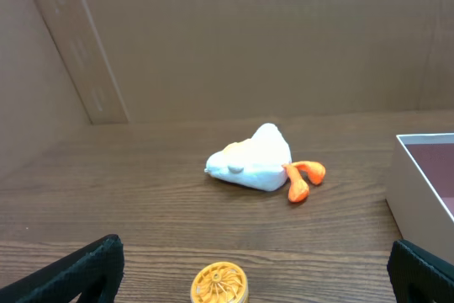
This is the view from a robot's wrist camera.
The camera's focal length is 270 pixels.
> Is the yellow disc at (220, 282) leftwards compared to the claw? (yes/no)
yes
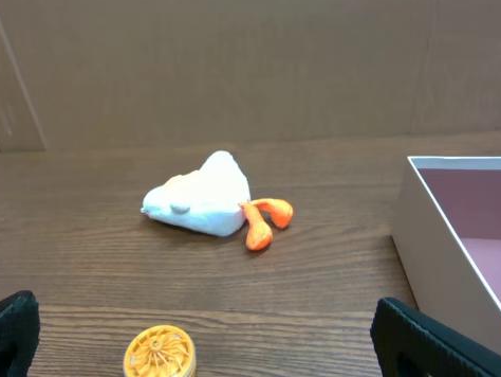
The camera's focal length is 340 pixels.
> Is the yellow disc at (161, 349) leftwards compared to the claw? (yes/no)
yes
